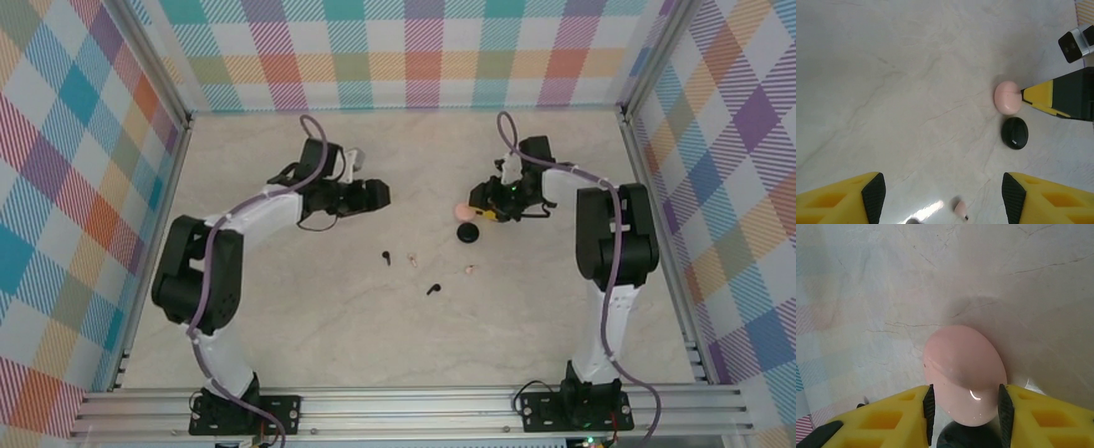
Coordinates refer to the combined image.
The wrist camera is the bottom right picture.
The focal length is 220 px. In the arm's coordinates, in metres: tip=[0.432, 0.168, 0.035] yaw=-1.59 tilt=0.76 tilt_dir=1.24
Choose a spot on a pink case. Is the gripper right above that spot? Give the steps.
Pink case: at (965, 373)
Where the gripper would land: (968, 394)
Offset right in the picture: about -0.002 m
Offset up in the picture: about 0.009 m
Picture right, in the arm's axes = (cos(yaw), sin(yaw)) = (cos(-1.59), sin(-1.59)) = (-0.019, -1.000)
Picture up, in the arm's axes = (-sin(yaw), cos(yaw)) = (1.000, -0.019)
Move = offset right * picture right + offset up * picture up = -0.002 * (-0.019, -1.000) + 0.009 * (1.000, -0.019) = (0.009, 0.002) m
Target = tip + move = (0.432, 0.168) + (0.009, 0.002) = (0.441, 0.170) m
Length of the move = sqrt(0.009^2 + 0.002^2) = 0.009 m
Lined up (within 0.02 m)? 0.009 < 0.02, so yes
